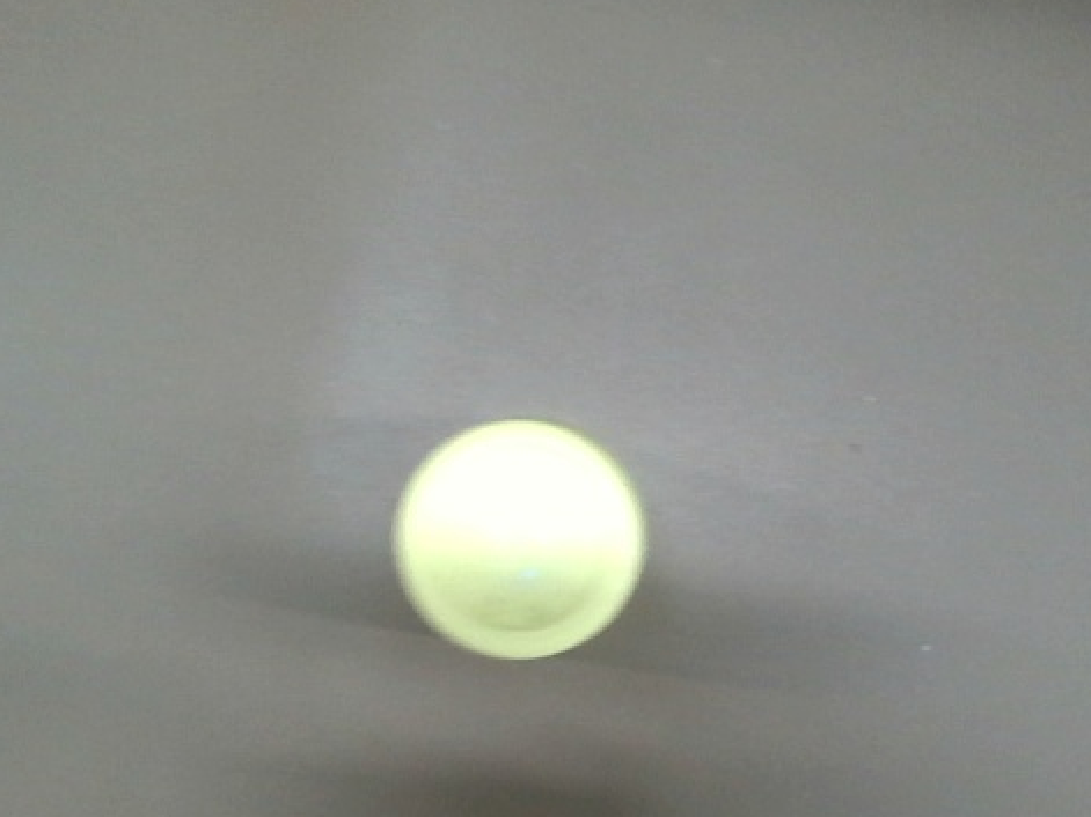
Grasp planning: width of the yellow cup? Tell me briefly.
6.0 cm wide.
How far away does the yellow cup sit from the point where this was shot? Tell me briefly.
Around 20.6 cm.
